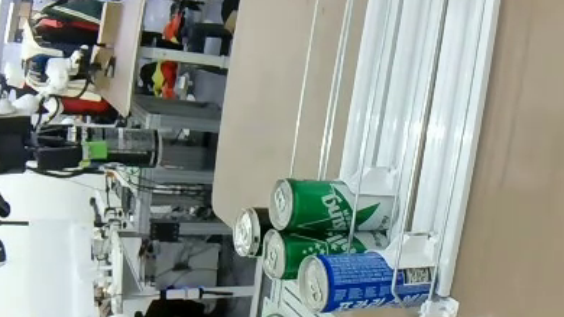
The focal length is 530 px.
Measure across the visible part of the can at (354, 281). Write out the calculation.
Physical span ~ 13.1 cm
Edges: (298, 285), (432, 277)
Span in the image = sqrt((432 - 298)**2 + (285 - 277)**2) = 134 px
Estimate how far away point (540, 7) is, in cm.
43.1
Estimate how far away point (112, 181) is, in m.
2.89
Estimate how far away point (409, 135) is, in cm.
56.7
